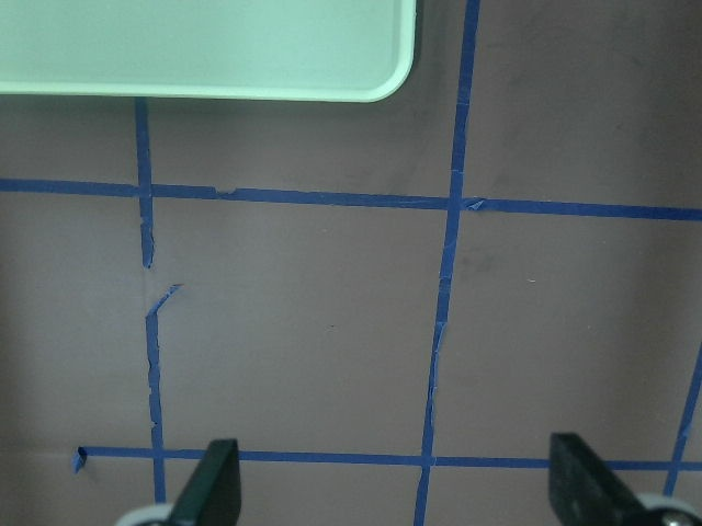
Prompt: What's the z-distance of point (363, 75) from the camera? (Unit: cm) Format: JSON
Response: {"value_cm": 37.9}

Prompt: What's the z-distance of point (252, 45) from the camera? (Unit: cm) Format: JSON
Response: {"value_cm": 37.2}

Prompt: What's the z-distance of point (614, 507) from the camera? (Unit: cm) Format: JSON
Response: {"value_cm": 11.0}

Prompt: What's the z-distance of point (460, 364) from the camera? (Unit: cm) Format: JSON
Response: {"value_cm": 44.6}

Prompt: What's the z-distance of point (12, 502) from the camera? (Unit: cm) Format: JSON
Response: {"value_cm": 47.0}

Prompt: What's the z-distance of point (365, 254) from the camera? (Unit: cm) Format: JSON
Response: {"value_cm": 41.8}

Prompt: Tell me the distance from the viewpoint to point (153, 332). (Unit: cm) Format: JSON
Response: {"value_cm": 43.0}

